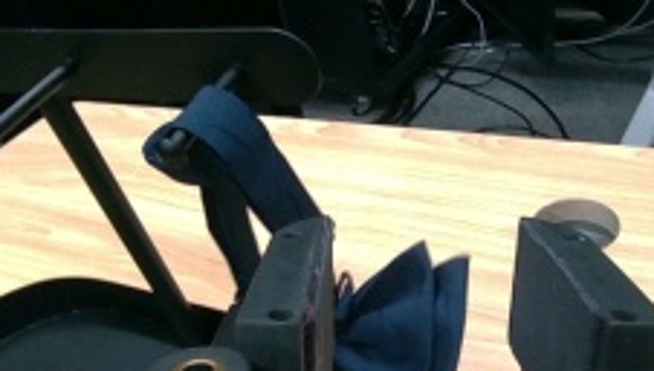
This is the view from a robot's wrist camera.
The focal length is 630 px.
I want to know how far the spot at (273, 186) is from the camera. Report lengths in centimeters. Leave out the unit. 18.4
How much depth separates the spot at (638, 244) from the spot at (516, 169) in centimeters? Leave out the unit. 7.9
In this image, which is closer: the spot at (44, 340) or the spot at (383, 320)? spot at (383, 320)
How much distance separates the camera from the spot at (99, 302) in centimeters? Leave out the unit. 38.9
